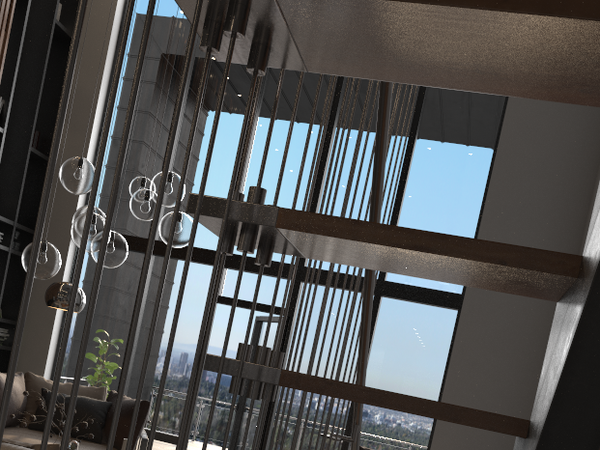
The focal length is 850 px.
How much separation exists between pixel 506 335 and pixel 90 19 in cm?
564

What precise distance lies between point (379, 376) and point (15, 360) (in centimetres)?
824

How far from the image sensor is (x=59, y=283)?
658 centimetres

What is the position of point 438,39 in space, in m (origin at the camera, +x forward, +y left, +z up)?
(1.08, -0.16, 0.21)

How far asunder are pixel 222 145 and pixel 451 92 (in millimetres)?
2447

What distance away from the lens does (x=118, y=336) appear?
9354mm

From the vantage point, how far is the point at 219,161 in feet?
31.3

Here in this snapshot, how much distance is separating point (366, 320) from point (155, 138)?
25.2ft

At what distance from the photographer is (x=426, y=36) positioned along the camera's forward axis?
1083mm

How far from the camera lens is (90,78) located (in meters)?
9.76

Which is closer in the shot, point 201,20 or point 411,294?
point 201,20

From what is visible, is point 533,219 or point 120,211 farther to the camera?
point 120,211

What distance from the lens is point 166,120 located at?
9.78 meters

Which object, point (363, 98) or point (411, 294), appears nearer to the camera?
point (411, 294)

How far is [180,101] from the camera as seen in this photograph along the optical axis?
0.96 m

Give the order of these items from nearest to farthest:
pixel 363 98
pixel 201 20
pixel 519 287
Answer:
pixel 201 20, pixel 519 287, pixel 363 98

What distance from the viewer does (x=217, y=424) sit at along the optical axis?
13566mm

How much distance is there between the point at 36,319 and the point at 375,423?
392cm

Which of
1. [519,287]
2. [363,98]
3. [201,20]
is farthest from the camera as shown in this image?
[363,98]

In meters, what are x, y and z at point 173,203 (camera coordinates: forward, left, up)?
(5.42, 0.79, 0.13)

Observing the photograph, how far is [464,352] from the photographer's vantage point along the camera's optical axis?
8.36m

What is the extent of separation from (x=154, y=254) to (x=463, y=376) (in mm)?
3578

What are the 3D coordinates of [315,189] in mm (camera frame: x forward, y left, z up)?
(9172, -157, 348)
